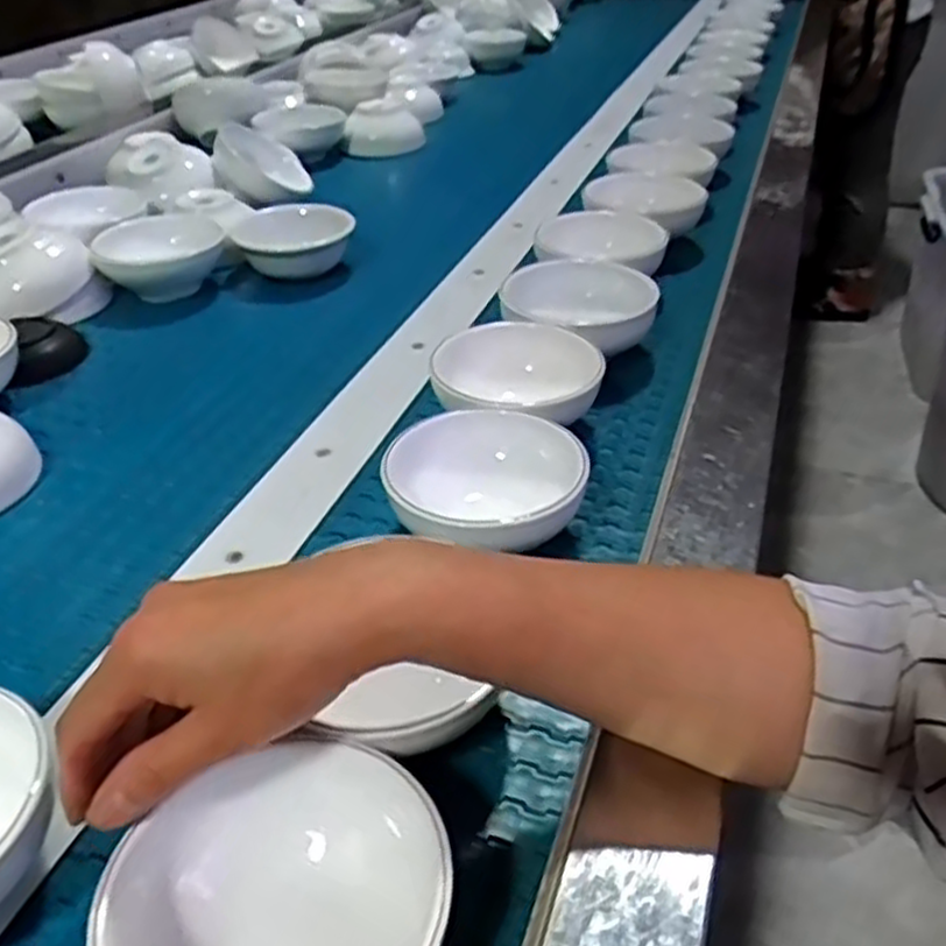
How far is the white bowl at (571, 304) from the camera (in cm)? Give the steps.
Opposite edges: (511, 273), (652, 324)
Actual span: about 11.7 cm
Span in pixels = sqrt((652 - 511)^2 + (324 - 273)^2) = 150 px
Focal length: about 880 px
Depth = focal length * actual span / span in pixels = 880 * 11.7 / 150 = 68.6 cm
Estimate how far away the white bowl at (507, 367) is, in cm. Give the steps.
Opposite edges: (431, 357), (602, 380)
Actual span: about 11.8 cm
Span in pixels = sqrt((602 - 431)^2 + (380 - 357)^2) = 173 px
Depth = focal length * actual span / span in pixels = 880 * 11.8 / 173 = 60.0 cm
